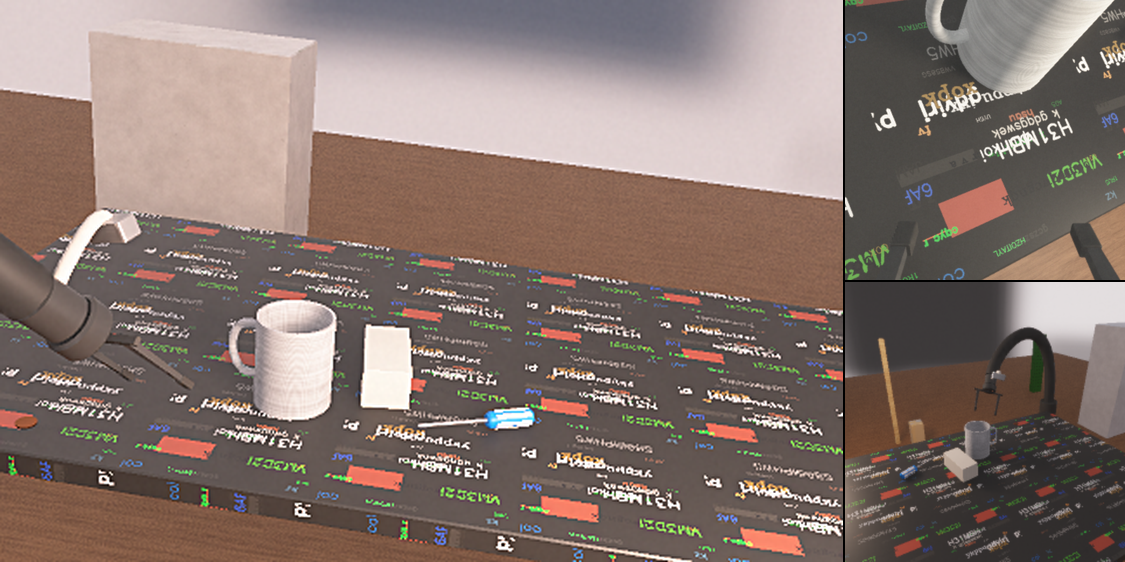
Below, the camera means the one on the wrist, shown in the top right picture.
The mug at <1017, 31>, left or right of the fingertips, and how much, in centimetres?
Right by 1.8 cm.
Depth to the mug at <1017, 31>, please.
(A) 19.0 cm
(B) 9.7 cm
A
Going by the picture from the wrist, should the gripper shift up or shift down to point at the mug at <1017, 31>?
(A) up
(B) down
A
